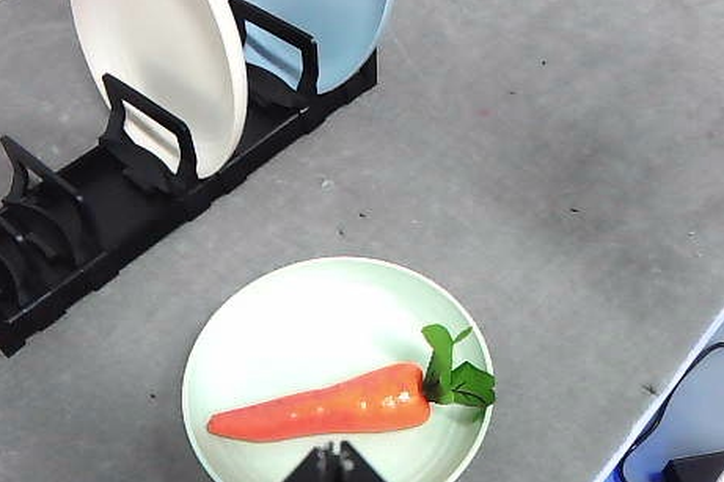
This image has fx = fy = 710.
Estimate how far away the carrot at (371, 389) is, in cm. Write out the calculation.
True size ≈ 16.8 cm
Edges: (213, 433), (470, 363)
Size in the image = sqrt((470 - 213)^2 + (433 - 363)^2) = 266 px
Depth = focal length * true size / size in the image = 710 * 16.8 / 266 = 44.8 cm
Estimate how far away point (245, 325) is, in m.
0.503
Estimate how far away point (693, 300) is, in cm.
50.3
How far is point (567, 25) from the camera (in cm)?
68.7
